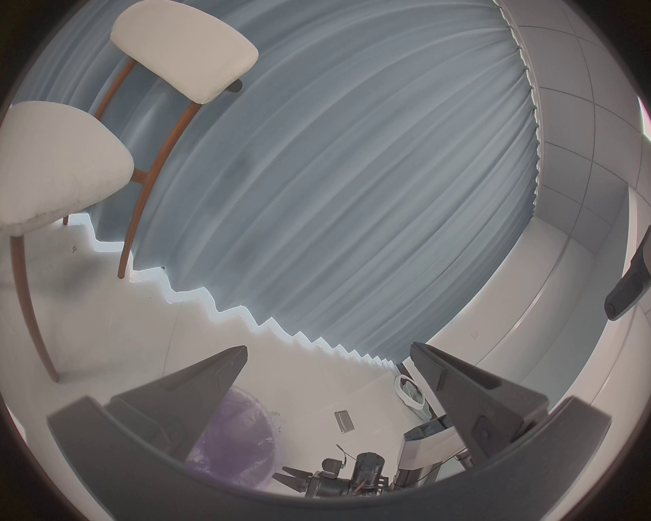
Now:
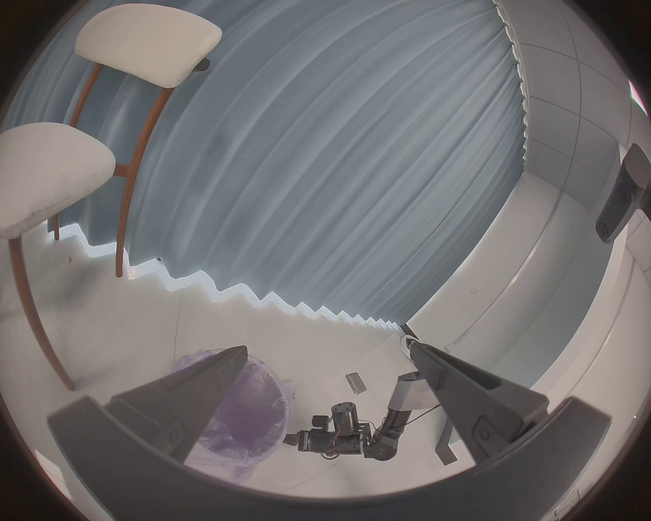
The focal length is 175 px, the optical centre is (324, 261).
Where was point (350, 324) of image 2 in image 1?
[345, 359]
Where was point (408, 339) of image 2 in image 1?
[403, 379]
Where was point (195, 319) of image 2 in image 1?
[190, 336]
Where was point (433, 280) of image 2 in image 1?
[434, 322]
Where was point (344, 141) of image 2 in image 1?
[364, 180]
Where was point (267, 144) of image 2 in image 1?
[288, 174]
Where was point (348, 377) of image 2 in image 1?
[337, 414]
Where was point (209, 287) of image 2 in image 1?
[208, 306]
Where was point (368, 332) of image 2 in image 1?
[362, 368]
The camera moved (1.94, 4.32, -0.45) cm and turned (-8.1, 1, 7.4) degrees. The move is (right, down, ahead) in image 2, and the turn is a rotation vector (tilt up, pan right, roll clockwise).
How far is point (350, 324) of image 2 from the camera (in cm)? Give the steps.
In image 1: (345, 359)
Lens distortion: too large to triangulate
Depth by eye ~ 130.7 cm
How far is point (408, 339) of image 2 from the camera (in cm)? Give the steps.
In image 1: (403, 379)
Lens distortion: too large to triangulate
Depth by eye ~ 168.8 cm
